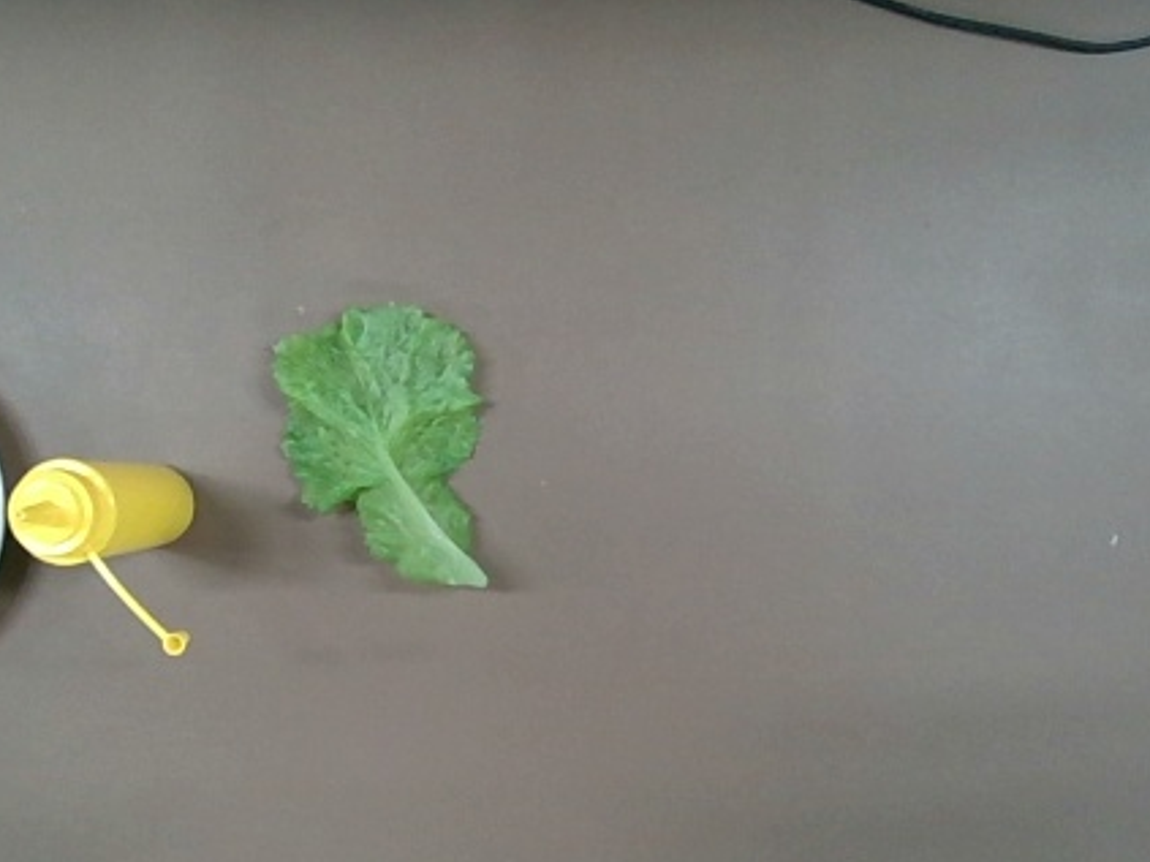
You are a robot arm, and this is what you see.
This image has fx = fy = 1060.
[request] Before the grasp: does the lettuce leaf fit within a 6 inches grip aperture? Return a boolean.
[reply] True
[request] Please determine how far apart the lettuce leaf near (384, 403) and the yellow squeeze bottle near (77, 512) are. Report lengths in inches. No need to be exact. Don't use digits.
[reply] Eight inches.
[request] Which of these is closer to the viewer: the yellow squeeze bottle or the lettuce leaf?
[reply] The yellow squeeze bottle.
